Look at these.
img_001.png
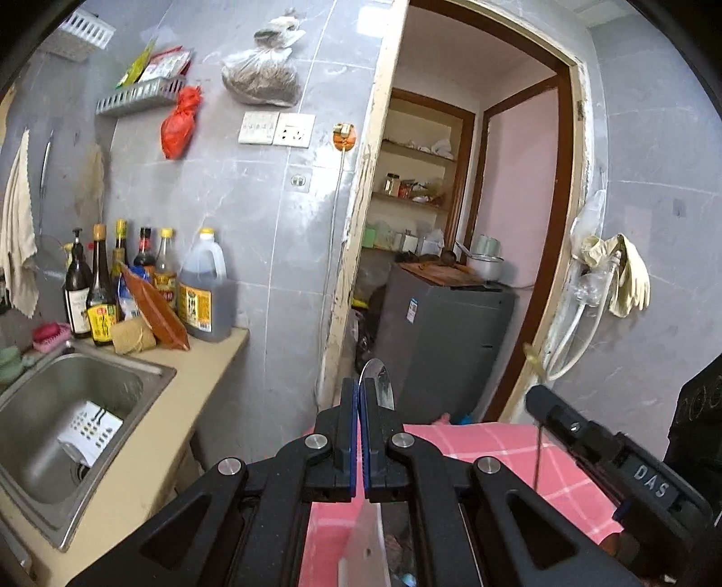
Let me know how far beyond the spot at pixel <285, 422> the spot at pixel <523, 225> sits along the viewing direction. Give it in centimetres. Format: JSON {"answer_cm": 37.3}
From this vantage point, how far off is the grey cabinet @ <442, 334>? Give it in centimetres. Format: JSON {"answer_cm": 115.2}
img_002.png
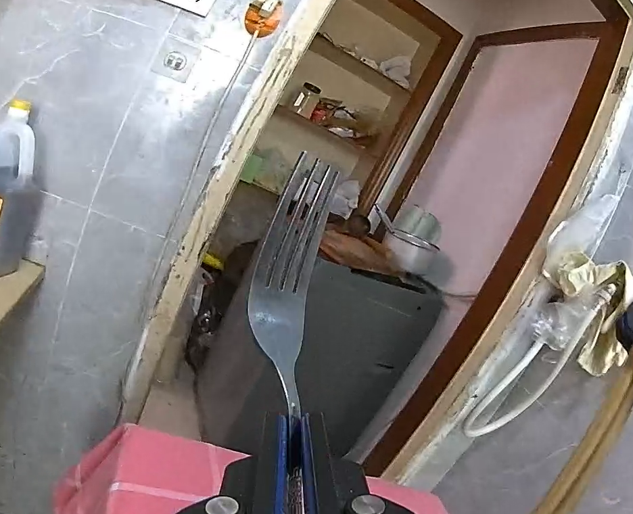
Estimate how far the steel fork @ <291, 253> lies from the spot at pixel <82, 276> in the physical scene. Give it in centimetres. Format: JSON {"answer_cm": 60.0}
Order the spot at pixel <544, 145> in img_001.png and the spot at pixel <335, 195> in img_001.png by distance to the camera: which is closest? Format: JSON {"answer": "spot at pixel <335, 195> in img_001.png"}
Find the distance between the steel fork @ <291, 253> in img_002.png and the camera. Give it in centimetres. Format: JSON {"answer_cm": 13.8}
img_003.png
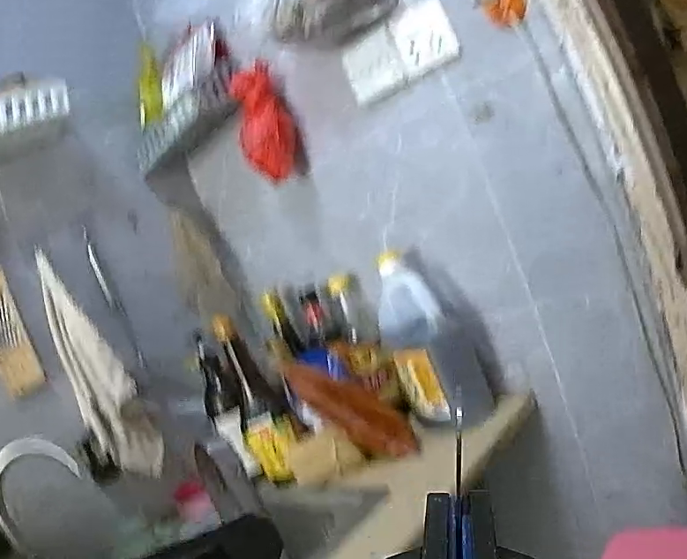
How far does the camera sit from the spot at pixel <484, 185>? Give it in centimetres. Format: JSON {"answer_cm": 67.0}
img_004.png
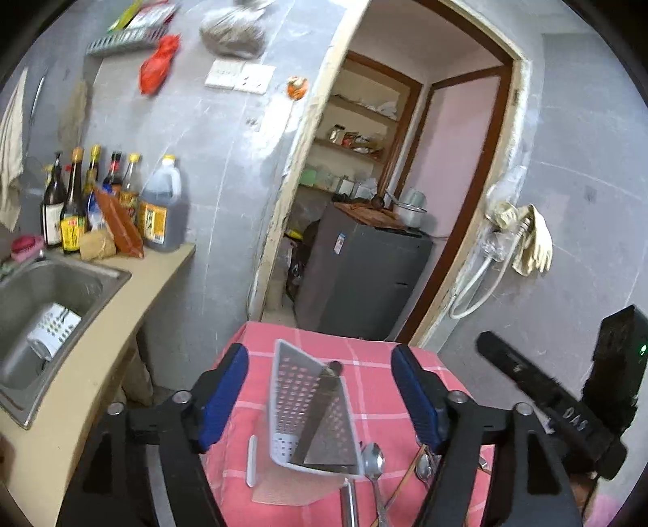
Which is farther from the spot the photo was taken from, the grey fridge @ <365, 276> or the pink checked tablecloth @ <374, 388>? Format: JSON {"answer": "grey fridge"}
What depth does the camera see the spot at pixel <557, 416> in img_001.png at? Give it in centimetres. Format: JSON {"answer_cm": 11.6}
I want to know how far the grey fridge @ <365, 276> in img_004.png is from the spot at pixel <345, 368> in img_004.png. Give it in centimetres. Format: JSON {"answer_cm": 86.4}
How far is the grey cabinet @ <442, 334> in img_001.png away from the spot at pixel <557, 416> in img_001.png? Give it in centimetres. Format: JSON {"answer_cm": 106.8}
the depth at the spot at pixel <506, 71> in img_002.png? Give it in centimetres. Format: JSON {"answer_cm": 151.0}
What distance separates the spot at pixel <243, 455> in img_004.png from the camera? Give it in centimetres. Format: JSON {"answer_cm": 24.0}
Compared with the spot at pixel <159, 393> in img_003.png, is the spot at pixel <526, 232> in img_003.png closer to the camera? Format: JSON {"answer": true}
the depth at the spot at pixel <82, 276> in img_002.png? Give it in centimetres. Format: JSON {"answer_cm": 60.7}
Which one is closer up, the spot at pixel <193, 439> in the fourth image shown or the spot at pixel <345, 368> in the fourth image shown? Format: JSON {"answer": "spot at pixel <193, 439> in the fourth image shown"}
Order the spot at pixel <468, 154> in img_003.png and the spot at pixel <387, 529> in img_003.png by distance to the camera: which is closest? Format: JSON {"answer": "spot at pixel <387, 529> in img_003.png"}
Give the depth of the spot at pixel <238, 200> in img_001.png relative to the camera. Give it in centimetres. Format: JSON {"answer_cm": 57.0}
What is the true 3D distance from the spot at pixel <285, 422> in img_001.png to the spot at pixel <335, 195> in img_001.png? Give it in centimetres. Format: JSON {"answer_cm": 65.6}
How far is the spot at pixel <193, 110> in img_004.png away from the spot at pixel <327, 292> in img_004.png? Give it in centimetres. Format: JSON {"answer_cm": 103.4}
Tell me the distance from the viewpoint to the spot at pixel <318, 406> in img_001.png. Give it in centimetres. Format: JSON {"answer_cm": 78.6}
